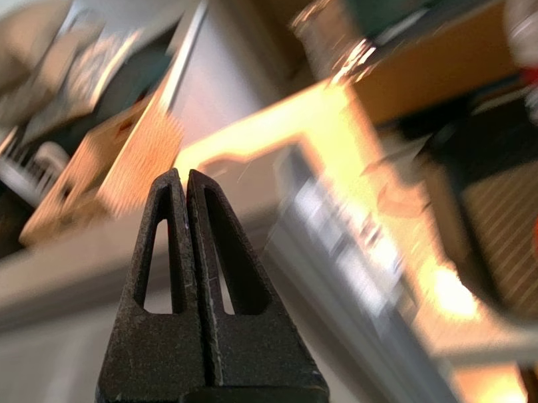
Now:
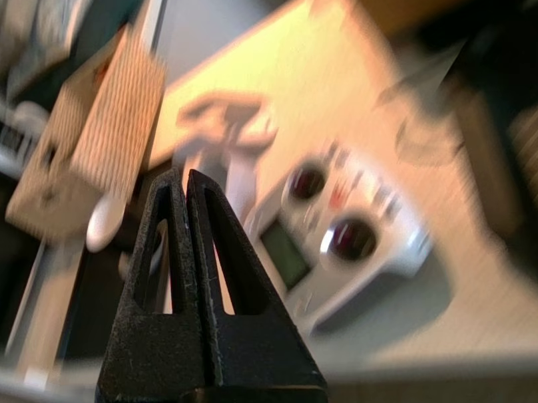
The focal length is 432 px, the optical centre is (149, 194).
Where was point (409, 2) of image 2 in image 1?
[392, 97]
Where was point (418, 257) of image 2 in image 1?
[393, 277]
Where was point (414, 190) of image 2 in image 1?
[391, 234]
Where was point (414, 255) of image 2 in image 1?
[389, 276]
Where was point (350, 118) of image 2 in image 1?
[341, 180]
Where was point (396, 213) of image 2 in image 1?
[378, 245]
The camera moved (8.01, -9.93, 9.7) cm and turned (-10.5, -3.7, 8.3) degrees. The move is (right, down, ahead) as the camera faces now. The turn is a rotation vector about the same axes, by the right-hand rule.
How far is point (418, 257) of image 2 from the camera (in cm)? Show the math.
Same point in image 1: (393, 277)
Lens distortion: small
Without the rotation = (393, 277) rotated by (10.5, 3.7, -8.3) degrees = (432, 160)
Disparity in y = 160 - 257 = -97 px
Pixels from centre = 160 - 194 = -34 px
Depth = (focal length * move down - pixels from centre * move ahead) / disparity = (432 * (-9.93) - (-34) * 9.7) / (-97) = (-4289.76 - (-329.8)) / (-97) = -3959.96 / (-97) = 40.8 cm
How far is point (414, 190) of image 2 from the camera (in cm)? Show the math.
Same point in image 1: (391, 234)
Lens distortion: small
Without the rotation = (391, 234) rotated by (10.5, 3.7, -8.3) degrees = (429, 116)
Disparity in y = 116 - 190 = -74 px
Pixels from centre = 116 - 194 = -78 px
Depth = (focal length * move down - pixels from centre * move ahead) / disparity = (432 * (-9.93) - (-78) * 9.7) / (-74) = (-4289.76 - (-756.6)) / (-74) = -3533.16 / (-74) = 47.7 cm
